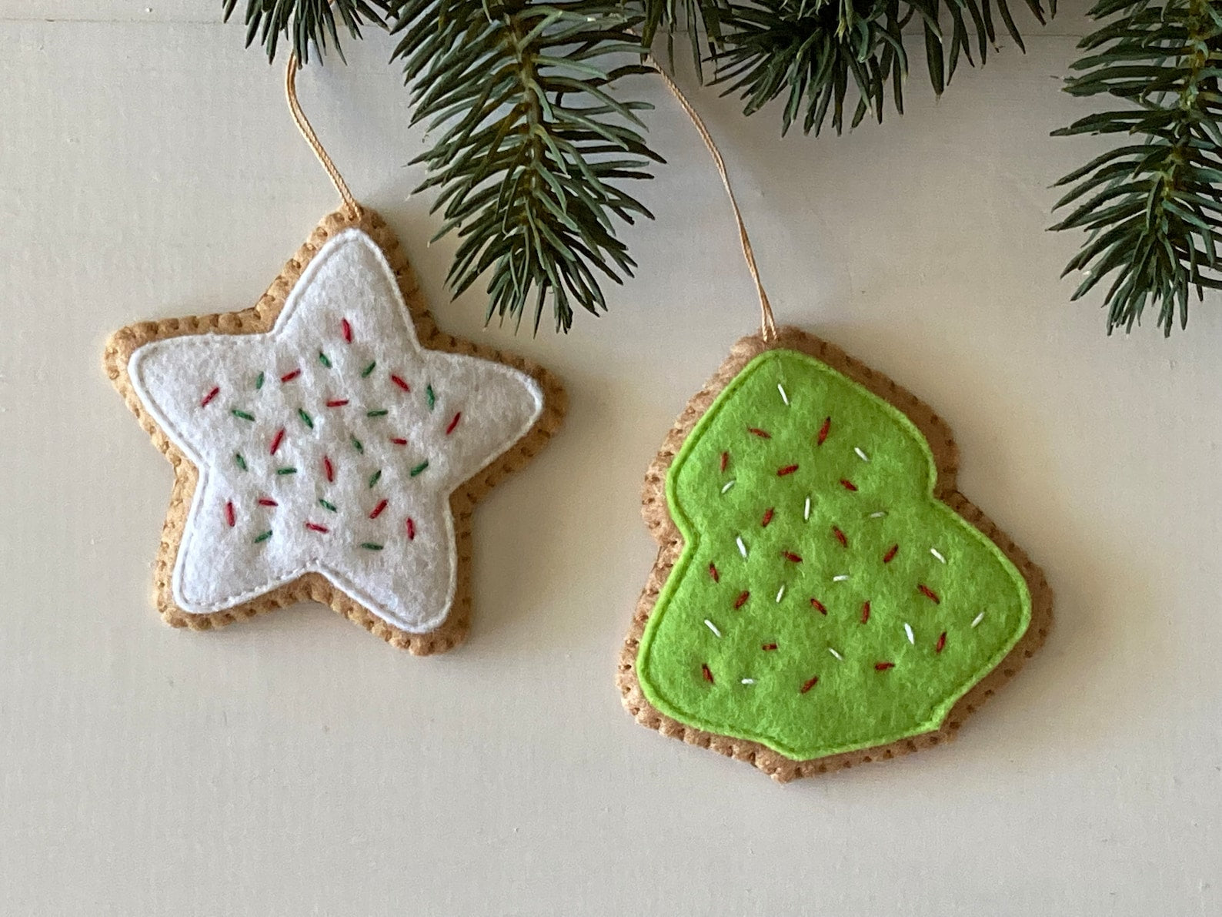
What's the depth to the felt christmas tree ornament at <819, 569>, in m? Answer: It's about 0.337 m away.
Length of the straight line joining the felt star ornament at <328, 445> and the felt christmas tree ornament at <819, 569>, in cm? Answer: I'd say 10.0 cm.
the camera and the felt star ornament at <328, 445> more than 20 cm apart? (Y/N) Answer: Y.
